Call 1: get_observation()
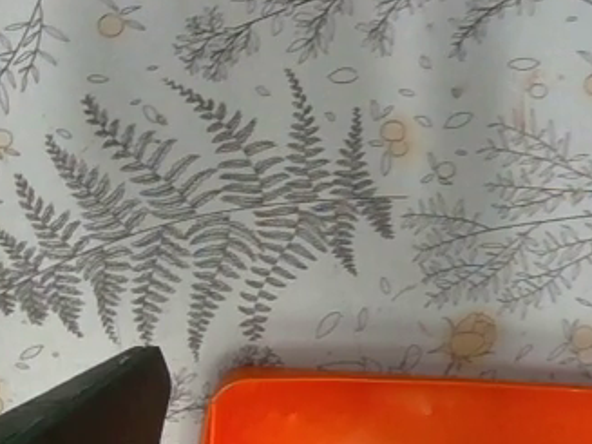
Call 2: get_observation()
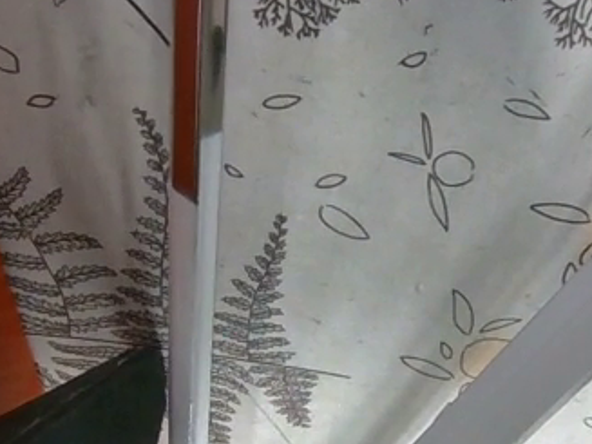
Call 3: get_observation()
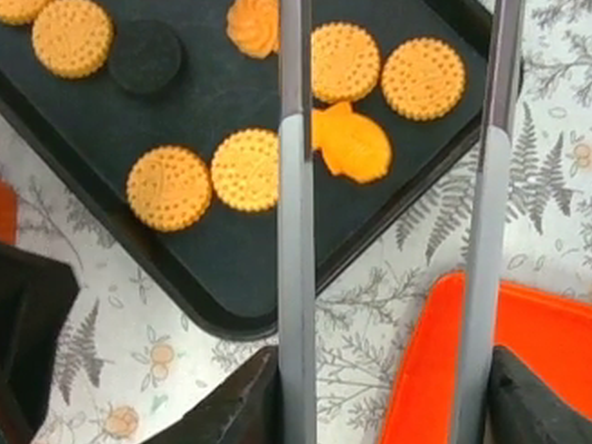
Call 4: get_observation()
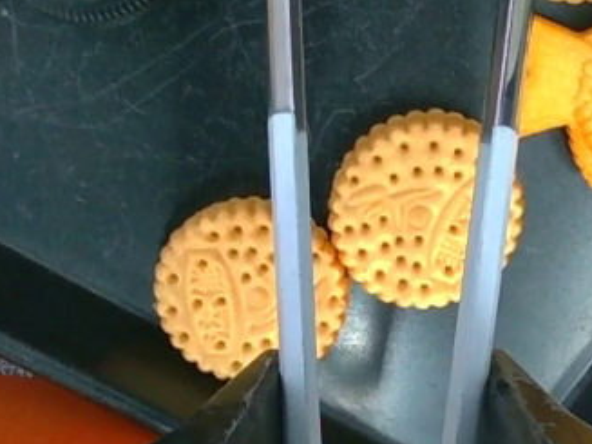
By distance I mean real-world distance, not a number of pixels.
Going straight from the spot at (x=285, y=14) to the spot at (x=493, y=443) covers 2.9 in.
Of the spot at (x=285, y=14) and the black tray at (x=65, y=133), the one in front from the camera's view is the spot at (x=285, y=14).
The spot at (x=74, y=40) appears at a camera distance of 7.6 in.
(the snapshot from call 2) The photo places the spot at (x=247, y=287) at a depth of 5.6 in.
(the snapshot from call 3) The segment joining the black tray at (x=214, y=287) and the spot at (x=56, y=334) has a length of 7.7 in.
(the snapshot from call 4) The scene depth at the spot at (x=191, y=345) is 7.9 in.
